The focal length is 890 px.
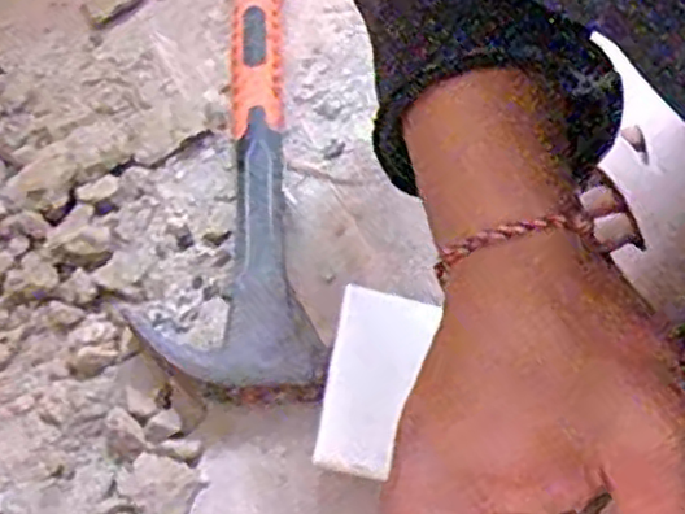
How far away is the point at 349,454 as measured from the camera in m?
0.39

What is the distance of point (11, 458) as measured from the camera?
1.431 ft

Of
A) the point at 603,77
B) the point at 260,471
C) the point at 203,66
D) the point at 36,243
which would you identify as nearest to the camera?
the point at 603,77

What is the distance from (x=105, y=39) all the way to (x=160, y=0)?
0.04 metres

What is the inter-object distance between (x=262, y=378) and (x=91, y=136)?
0.17m

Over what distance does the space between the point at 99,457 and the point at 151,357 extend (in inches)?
2.02

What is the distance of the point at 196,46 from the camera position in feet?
1.80

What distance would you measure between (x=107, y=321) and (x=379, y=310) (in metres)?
0.14

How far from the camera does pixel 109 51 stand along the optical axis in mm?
553

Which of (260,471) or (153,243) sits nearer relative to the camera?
(260,471)

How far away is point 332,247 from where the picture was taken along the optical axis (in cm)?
47.7

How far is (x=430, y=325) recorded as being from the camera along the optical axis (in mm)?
423

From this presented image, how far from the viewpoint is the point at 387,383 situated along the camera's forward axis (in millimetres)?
410

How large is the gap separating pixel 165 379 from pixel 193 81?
0.19m

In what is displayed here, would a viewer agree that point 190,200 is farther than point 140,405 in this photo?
Yes

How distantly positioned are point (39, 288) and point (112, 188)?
69 mm

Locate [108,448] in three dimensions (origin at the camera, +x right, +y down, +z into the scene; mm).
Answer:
(-109, 89, 429)

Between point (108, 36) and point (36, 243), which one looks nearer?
point (36, 243)

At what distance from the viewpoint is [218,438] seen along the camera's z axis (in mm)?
428

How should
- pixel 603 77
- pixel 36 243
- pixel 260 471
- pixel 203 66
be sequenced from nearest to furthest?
pixel 603 77 → pixel 260 471 → pixel 36 243 → pixel 203 66

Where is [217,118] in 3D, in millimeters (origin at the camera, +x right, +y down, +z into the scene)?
(-73, -81, 519)

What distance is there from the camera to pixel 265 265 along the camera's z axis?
0.46 meters

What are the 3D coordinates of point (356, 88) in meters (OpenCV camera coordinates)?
(0.008, -0.100, 0.527)
